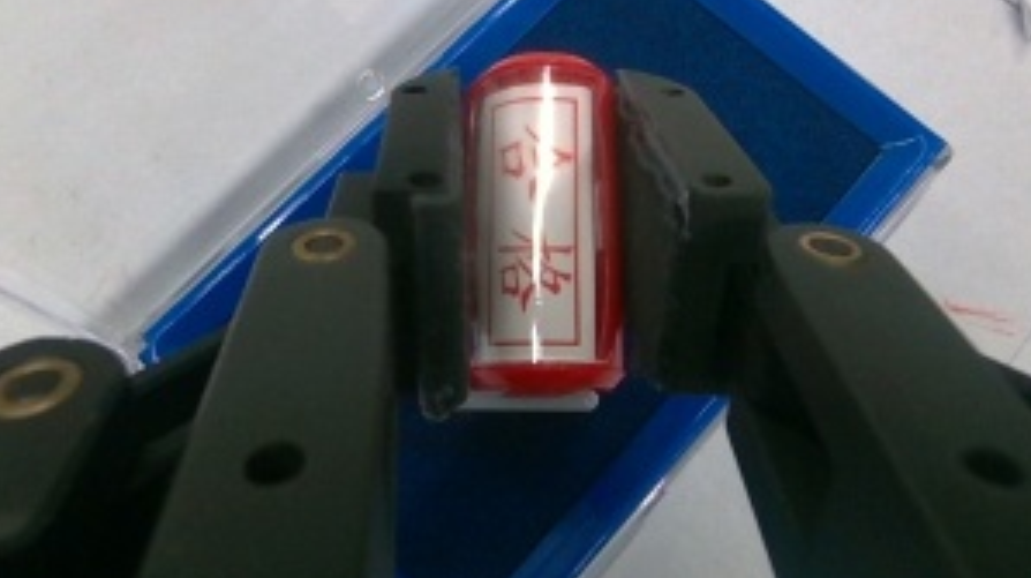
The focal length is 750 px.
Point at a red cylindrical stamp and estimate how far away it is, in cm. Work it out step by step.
Pixel: (541, 223)
Opposite edges: (541, 53), (541, 410)
Apparent span = 410 − 53 = 357 px
Real span ≈ 5.1 cm
Depth = focal length × real span / apparent span = 750 × 5.1 / 357 = 10.7 cm
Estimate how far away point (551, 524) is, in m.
0.126
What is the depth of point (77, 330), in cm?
15.0
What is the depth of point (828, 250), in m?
0.081
